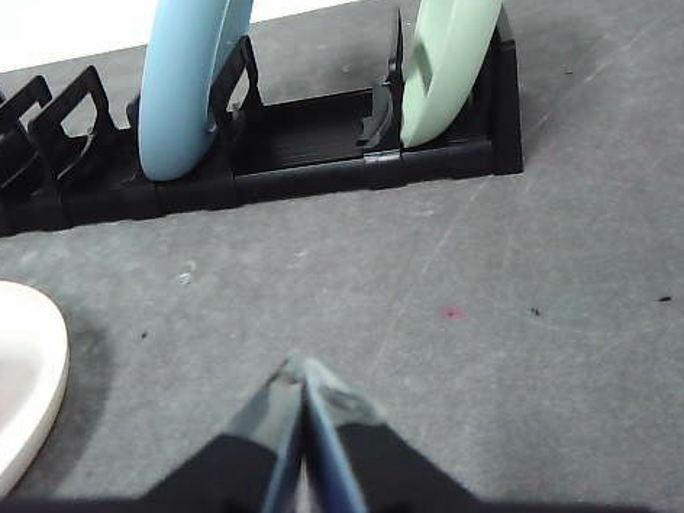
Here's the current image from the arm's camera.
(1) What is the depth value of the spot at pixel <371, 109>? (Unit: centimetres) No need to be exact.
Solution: Approx. 49 cm
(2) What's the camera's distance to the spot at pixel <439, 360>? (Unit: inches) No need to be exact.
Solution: Approx. 11 in
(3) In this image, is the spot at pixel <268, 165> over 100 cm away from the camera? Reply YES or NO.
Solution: NO
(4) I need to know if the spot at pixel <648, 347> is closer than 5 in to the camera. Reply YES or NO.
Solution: NO
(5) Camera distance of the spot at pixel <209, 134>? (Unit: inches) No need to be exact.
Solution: Approx. 16 in
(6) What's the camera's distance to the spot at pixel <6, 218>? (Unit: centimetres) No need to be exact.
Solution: Approx. 44 cm
